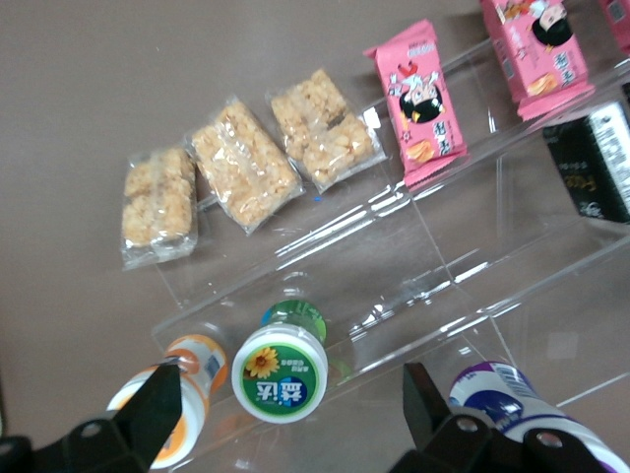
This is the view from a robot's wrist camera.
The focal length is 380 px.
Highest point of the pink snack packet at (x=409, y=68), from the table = 66 mm
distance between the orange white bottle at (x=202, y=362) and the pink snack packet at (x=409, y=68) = 273 mm
